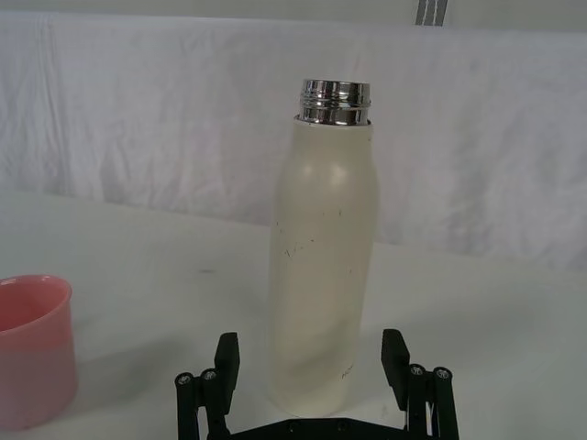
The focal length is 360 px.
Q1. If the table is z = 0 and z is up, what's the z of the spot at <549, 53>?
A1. Its height is 281 mm.

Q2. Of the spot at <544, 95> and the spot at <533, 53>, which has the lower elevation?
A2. It's the spot at <544, 95>.

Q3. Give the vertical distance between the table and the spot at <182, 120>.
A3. It's 150 mm up.

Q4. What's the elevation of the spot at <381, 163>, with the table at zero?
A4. It's 111 mm up.

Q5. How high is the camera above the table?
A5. It's 226 mm up.

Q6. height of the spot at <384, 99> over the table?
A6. Its height is 207 mm.

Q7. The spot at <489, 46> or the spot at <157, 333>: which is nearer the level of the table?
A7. The spot at <157, 333> is lower.

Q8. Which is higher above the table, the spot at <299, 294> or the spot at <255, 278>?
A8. The spot at <299, 294> is higher.

